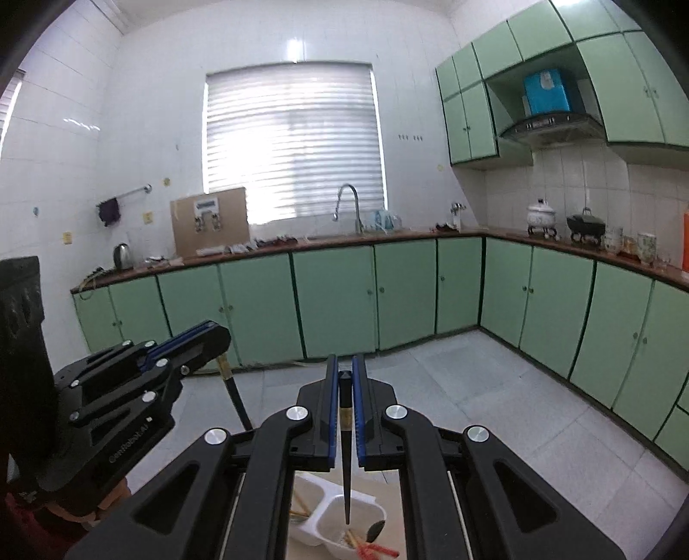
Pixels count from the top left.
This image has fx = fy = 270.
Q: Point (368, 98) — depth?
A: roughly 1.80 m
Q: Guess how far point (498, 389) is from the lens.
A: roughly 1.23 m
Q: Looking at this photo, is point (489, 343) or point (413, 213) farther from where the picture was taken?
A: point (413, 213)
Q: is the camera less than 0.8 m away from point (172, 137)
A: no
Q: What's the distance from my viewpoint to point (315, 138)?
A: roughly 1.83 m
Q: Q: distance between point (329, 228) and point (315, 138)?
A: roughly 0.75 m
